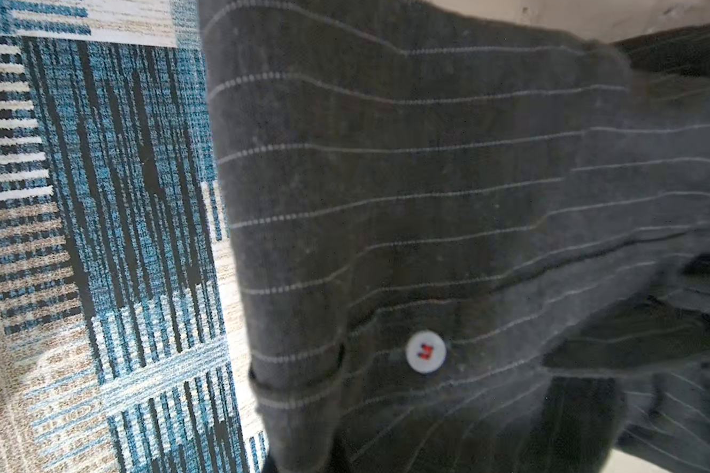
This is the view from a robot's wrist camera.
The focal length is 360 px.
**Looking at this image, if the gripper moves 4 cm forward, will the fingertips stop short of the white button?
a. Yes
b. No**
b

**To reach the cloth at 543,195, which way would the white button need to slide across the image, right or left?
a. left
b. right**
b

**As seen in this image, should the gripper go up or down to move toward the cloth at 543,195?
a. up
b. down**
a

